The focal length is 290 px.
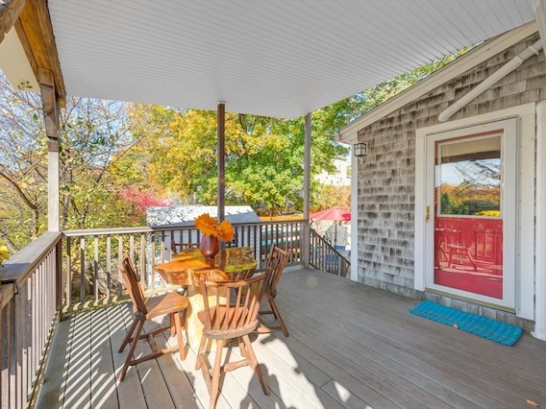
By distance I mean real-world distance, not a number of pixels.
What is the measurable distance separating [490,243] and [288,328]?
252 cm

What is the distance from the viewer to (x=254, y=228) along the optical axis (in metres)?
5.32

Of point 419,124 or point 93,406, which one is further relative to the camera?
point 419,124

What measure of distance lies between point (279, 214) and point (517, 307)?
983 cm

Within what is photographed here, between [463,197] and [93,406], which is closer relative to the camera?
[93,406]

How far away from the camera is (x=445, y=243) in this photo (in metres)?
3.81

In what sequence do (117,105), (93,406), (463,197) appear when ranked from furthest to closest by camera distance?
(117,105) > (463,197) > (93,406)

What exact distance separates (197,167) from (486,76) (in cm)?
852

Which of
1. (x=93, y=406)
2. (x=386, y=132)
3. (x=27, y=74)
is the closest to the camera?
(x=93, y=406)

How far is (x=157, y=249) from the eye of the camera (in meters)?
7.47

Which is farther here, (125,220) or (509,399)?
(125,220)

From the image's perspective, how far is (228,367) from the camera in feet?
7.26

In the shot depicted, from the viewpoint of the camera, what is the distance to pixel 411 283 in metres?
4.13

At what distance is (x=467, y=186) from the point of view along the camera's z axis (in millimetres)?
3608

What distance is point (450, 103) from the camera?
12.3 ft

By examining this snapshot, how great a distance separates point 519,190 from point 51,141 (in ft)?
17.1

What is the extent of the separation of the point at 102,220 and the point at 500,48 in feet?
24.3

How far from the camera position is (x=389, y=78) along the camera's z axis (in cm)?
392

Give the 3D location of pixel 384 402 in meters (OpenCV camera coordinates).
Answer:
(0.76, 1.35, 1.99)

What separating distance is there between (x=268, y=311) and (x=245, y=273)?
77 centimetres

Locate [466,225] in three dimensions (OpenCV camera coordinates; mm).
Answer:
(2365, 253, 3619)

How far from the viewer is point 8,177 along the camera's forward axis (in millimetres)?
5157

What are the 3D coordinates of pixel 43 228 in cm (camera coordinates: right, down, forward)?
(-488, 50, 583)
